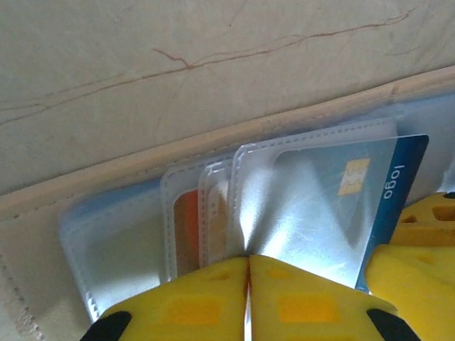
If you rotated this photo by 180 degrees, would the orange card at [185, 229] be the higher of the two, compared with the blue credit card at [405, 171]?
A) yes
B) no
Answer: A)
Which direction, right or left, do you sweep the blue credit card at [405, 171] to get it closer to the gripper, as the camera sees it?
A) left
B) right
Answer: A)
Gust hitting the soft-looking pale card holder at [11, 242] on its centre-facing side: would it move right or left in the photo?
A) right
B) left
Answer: B)
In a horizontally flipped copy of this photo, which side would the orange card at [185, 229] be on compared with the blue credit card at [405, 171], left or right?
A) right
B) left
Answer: A)
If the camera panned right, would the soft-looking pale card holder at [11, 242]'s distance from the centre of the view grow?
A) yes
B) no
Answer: A)
